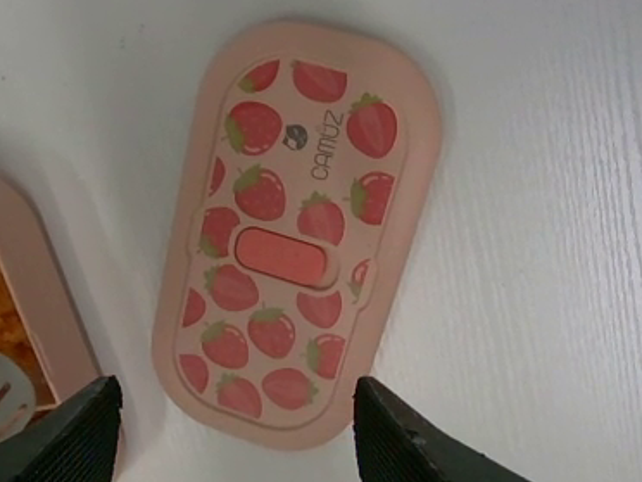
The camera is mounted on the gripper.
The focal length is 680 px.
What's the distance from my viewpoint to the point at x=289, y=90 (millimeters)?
279 mm.
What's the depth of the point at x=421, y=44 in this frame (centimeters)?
27.3 cm.
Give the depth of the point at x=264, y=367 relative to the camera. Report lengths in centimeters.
30.8 cm.
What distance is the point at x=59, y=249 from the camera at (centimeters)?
32.3 cm.
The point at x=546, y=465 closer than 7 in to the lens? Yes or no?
No.
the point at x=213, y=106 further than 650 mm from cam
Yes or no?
No.
